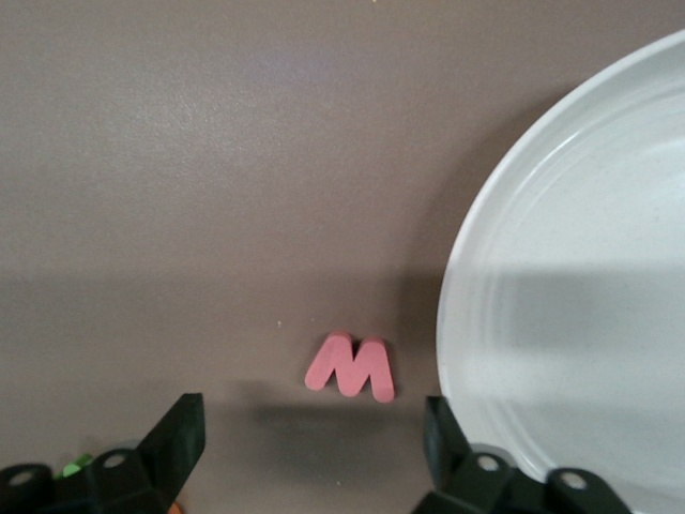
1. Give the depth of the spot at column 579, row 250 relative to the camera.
Roughly 15.2 centimeters.
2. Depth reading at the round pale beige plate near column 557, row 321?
Roughly 15.6 centimeters.
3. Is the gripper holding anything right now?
No, nothing between the jaws.
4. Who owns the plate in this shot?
The photo doesn't show who owns it, so I can't tell.
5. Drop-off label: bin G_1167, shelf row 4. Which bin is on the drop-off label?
The drop-off label says bin G_1167.
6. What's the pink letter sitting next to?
A white plate, to its right.
